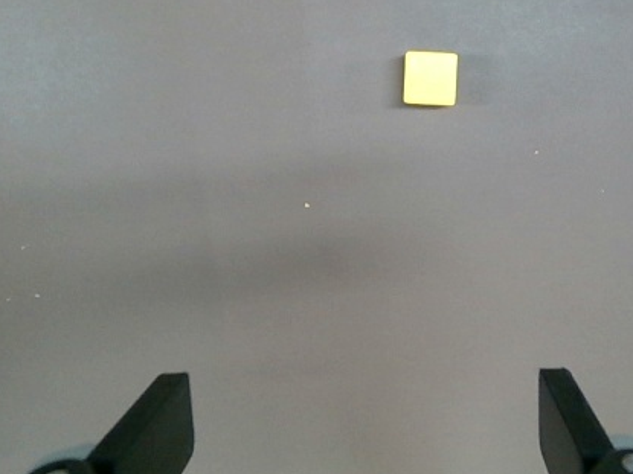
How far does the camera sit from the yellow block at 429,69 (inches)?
22.0
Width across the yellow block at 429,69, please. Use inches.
1.9
